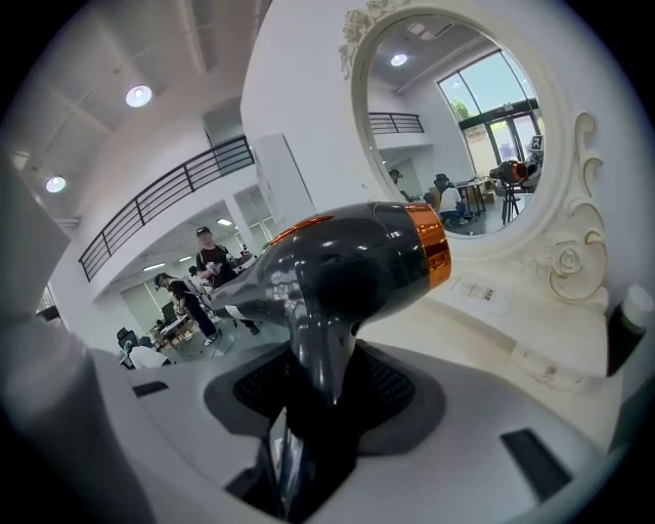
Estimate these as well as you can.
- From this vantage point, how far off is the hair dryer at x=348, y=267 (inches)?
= 3.3
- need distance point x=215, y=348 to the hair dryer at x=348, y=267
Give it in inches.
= 123.9
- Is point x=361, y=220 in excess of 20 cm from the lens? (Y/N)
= N.
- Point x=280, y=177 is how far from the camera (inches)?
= 42.6
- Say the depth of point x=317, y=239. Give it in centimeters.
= 9.3
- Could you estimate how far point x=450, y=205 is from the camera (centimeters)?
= 32.0
